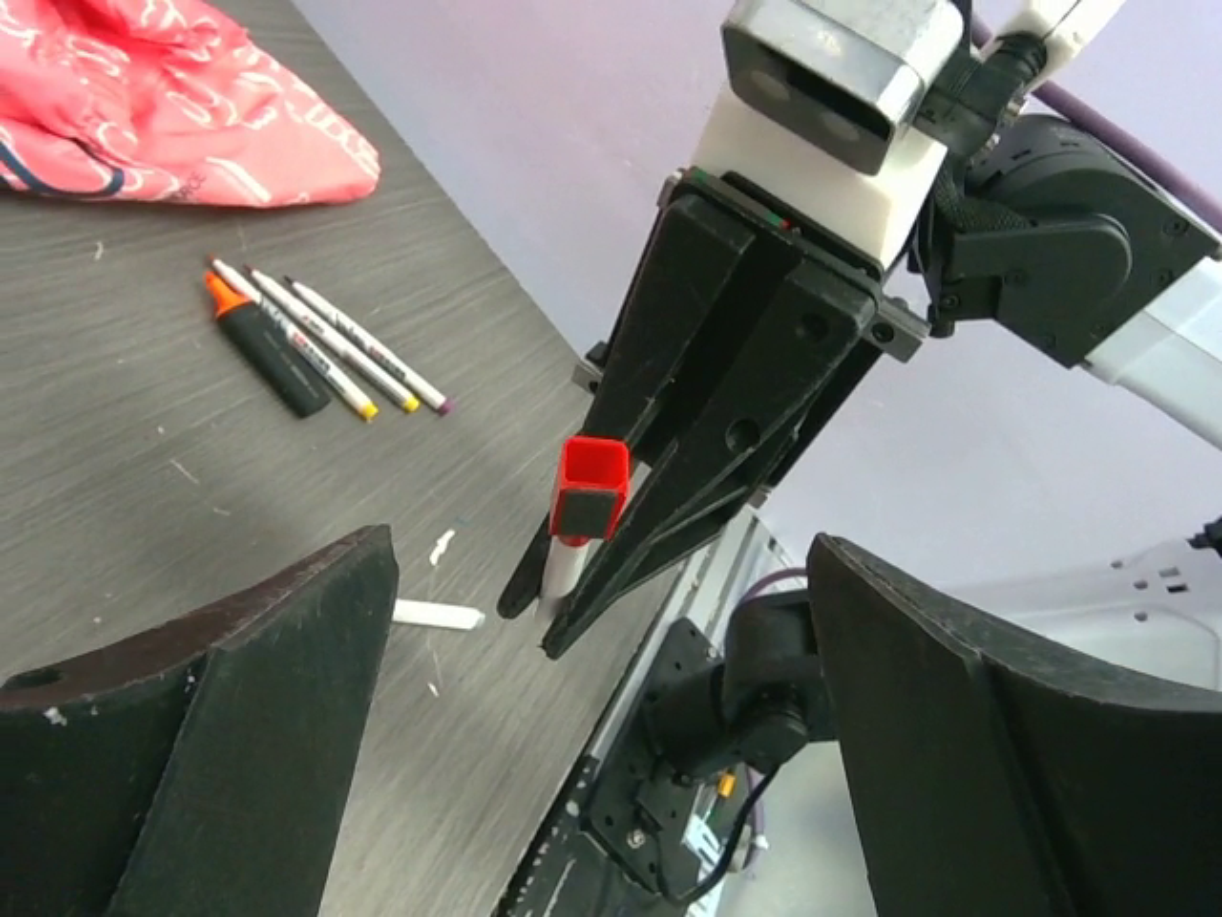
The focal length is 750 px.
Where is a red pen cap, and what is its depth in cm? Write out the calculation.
Position in the image: (596, 467)
Endpoints: (583, 542), (598, 438)
Apparent size = sqrt((598 - 583)^2 + (542 - 438)^2) = 105 px
Physical size: about 2.4 cm
Distance from the camera = focal length * physical size / apparent size = 750 * 2.4 / 105 = 17.1 cm
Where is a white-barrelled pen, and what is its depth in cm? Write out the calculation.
Position in the image: (287, 300)
Endpoints: (247, 266), (416, 410)
Apparent size = sqrt((416 - 247)^2 + (410 - 266)^2) = 222 px
Physical size: about 13.4 cm
Distance from the camera = focal length * physical size / apparent size = 750 * 13.4 / 222 = 45.3 cm
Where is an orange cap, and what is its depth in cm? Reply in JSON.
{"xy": [226, 297], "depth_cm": 42.9}
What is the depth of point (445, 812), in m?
0.379
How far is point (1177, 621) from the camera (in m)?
0.344
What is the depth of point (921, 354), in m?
0.644
